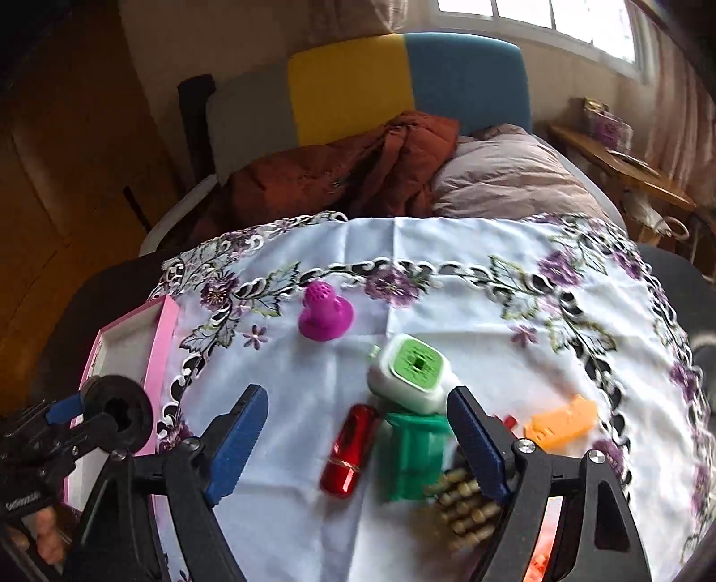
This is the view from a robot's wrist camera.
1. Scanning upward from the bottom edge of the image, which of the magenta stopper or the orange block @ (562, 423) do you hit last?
the magenta stopper
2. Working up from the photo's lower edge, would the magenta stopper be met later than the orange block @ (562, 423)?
yes
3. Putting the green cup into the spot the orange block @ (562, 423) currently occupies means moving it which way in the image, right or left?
right
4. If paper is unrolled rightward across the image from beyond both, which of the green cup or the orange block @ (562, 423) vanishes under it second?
the orange block
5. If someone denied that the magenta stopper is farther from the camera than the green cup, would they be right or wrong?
wrong
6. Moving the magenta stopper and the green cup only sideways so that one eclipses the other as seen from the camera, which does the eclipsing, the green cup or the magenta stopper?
the green cup
